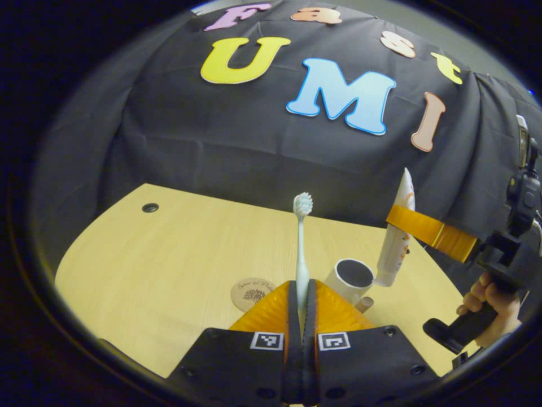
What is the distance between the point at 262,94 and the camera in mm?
620

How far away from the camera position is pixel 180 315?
0.254m

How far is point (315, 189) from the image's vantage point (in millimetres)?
777

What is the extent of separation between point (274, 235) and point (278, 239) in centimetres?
2.2

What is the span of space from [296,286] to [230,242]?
388 millimetres

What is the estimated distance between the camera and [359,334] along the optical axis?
0.169ft

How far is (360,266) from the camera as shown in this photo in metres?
0.316

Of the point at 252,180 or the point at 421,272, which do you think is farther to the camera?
the point at 252,180

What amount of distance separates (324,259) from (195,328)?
0.405 metres

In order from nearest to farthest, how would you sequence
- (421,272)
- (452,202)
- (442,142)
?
(421,272), (442,142), (452,202)

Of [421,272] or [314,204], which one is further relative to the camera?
[314,204]

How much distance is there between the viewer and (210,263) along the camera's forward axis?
1.331 feet

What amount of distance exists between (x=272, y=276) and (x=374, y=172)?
676 mm

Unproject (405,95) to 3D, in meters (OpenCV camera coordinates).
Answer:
(0.586, -0.596, 0.520)

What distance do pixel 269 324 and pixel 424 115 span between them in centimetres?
102.2

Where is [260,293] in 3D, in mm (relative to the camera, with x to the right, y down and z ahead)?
(-30, 218, 345)

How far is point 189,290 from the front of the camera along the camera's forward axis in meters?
0.317

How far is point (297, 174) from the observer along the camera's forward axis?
755 millimetres

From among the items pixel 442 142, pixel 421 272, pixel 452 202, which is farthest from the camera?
pixel 452 202

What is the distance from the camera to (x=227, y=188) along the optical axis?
0.796 meters

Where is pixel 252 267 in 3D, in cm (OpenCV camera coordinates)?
(-5.0, 17.7, 41.8)

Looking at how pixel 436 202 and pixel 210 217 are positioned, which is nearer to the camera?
pixel 210 217

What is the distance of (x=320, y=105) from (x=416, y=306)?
34.81 inches
